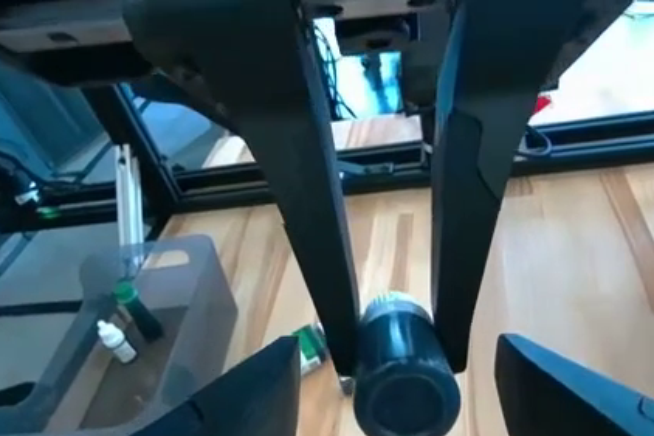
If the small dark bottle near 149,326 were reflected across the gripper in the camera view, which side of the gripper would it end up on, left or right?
Right.
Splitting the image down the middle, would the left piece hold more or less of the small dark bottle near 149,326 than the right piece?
More.
